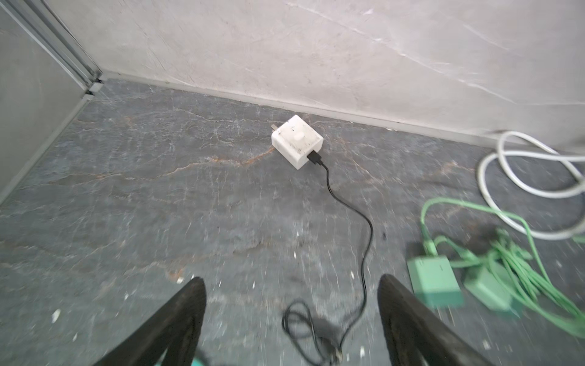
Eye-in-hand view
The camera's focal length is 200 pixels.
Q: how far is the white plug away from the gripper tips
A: ~0.222 m
